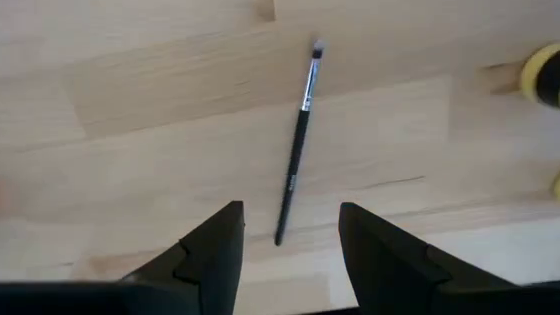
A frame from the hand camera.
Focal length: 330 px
Tell me how far into the scene the thin dark paintbrush at [296, 144] sits, measured from the camera. Reply in plain English.

The depth is 20.9 centimetres.

What's the distance to the surface at [389, 133] from the camera position? Reply in plain English.

Roughly 21.1 centimetres from the viewpoint.

At what distance from the camera does the surface at [221, 230] appear? Reply in plain English.

That's 8.1 centimetres.

Length of the straight line joining the thin dark paintbrush at [296, 144] and the surface at [221, 230]? Reply in plain English.

The distance is about 13.3 centimetres.

Tell me the distance from the camera to the surface at [429, 61]. Reply in plain English.

It's roughly 19.3 centimetres from the lens.

Answer this for the image: the surface at [224, 39] closer to the camera than the surface at [132, 171]? (yes/no)

Yes.

What distance separates the surface at [32, 208] from the camera? Reply in plain English.

Estimated at 22.5 centimetres.

Any idea how far the surface at [429, 61] is from the surface at [389, 133]? Reply in plain English.

Looks like 4.8 centimetres.

